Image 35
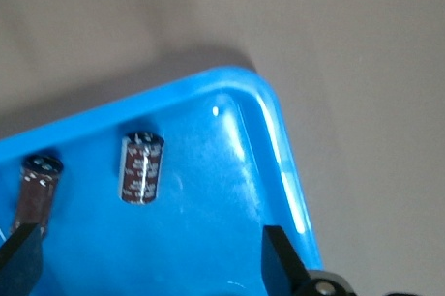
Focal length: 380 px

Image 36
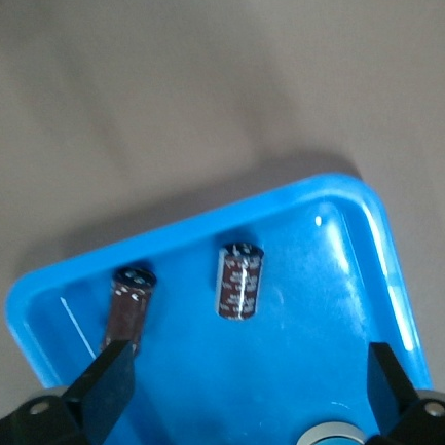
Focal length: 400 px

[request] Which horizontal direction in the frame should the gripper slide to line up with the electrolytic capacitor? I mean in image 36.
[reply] left
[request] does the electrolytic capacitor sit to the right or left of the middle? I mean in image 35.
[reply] left
